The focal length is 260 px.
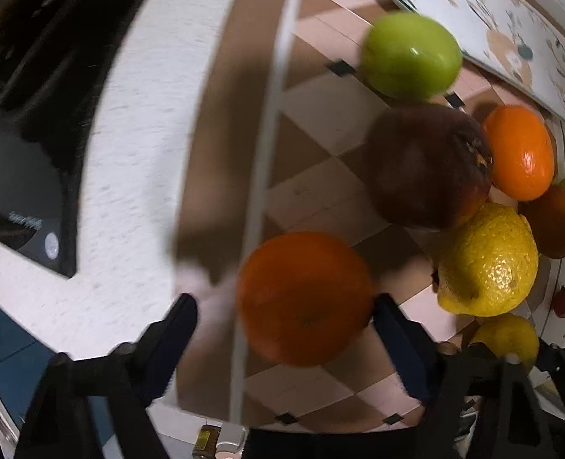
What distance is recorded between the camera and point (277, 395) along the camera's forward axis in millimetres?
135

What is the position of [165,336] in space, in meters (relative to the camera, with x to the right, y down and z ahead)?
(-0.041, 0.037, 0.078)

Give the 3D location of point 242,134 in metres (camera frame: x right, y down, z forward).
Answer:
(-0.021, -0.050, 0.127)

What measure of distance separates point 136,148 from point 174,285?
0.085 metres

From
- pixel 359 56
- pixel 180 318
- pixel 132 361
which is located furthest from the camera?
pixel 359 56

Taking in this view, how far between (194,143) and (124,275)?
0.296 feet

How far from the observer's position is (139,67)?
0.128 m

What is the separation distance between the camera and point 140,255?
5.26 inches

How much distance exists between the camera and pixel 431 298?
0.422 ft

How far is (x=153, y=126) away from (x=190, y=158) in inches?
1.36

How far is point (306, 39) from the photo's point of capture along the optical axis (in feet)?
0.402

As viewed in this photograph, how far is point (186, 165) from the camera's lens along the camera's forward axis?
129 millimetres

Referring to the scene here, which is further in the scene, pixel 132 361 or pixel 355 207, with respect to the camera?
pixel 355 207

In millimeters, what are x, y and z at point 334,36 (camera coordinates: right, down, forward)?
(31, -118, 121)

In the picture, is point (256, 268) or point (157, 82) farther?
point (157, 82)

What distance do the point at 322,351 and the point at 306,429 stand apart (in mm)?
98

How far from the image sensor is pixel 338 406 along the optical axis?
0.134m

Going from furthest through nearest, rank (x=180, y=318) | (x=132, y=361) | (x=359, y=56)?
1. (x=359, y=56)
2. (x=180, y=318)
3. (x=132, y=361)

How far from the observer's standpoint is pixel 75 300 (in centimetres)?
13.9

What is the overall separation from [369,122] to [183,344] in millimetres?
140

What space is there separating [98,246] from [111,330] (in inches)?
2.33

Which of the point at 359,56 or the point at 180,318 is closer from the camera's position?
the point at 180,318

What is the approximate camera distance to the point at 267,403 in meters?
0.136
